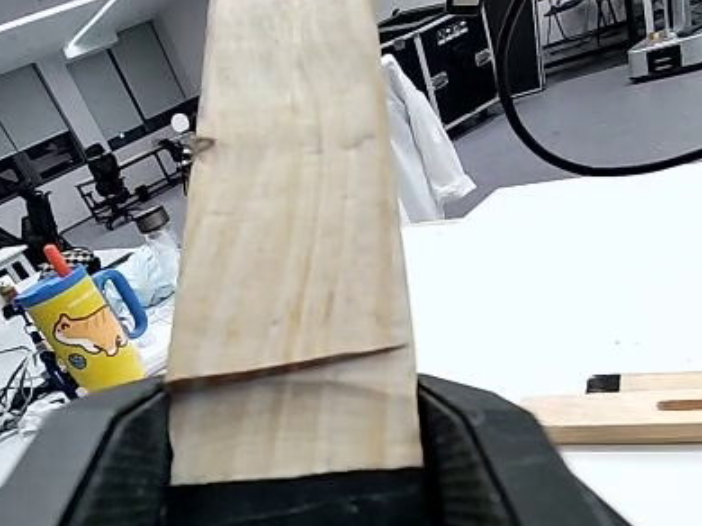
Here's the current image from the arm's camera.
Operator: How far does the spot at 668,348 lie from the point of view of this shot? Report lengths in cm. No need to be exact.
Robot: Approximately 46 cm.
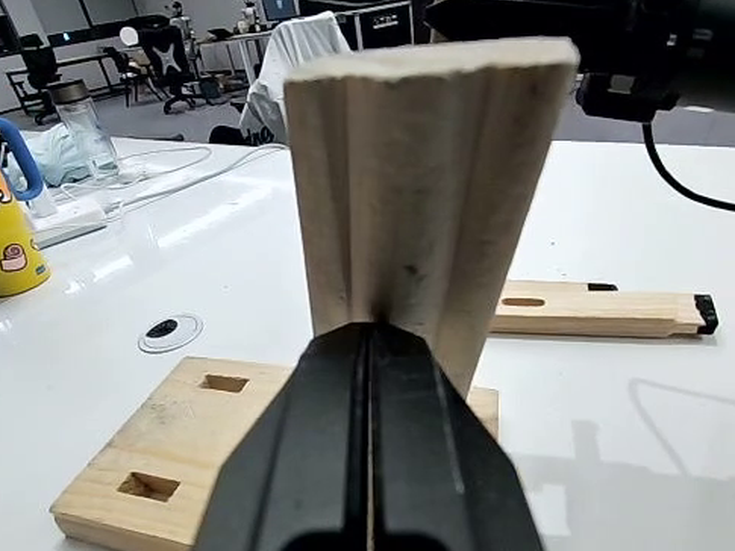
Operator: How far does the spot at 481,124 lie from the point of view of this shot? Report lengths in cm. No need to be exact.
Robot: Approximately 8 cm.
